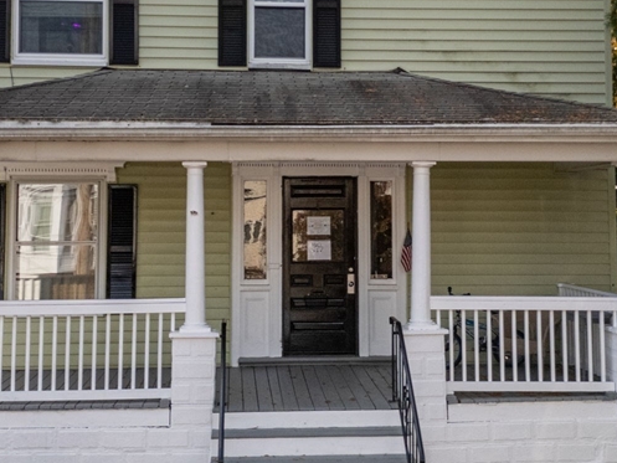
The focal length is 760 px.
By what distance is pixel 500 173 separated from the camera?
30.1ft

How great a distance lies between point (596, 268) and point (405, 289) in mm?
2346

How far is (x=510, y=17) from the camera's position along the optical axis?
30.2 feet

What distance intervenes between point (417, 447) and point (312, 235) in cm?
319

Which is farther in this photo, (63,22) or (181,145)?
(63,22)

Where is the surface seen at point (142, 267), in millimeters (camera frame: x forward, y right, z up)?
(8898, -1949, -405)

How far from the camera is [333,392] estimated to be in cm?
775

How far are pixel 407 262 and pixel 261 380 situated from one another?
2.14 m

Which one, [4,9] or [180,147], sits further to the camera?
[4,9]

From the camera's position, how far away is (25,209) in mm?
8809

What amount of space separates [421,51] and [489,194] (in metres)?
1.93

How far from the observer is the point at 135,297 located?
8.95 metres

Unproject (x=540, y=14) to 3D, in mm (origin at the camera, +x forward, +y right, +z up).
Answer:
(9227, 2877, 2701)

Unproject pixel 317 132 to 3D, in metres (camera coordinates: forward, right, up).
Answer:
(6.95, 0.08, 0.93)

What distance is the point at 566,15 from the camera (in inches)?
364

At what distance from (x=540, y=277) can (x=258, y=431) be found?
13.5ft

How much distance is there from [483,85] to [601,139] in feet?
7.64

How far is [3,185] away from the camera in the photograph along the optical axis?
8677mm

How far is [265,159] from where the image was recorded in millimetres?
7117

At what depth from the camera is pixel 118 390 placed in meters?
7.12
